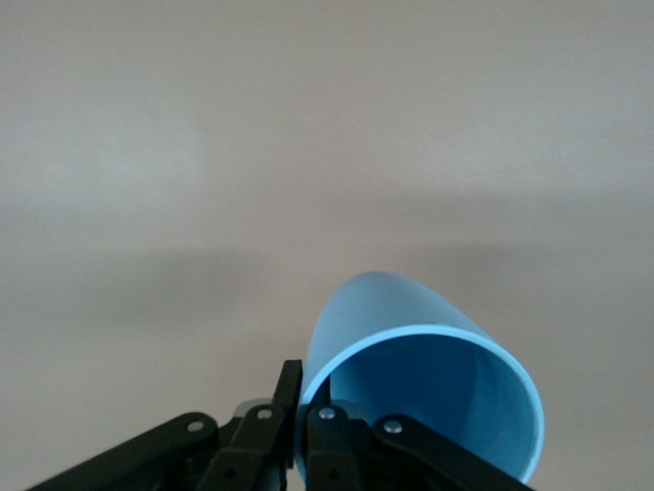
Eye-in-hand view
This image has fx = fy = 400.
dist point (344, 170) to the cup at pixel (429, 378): 24.4 cm
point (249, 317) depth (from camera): 40.8 cm
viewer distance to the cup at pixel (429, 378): 19.9 cm
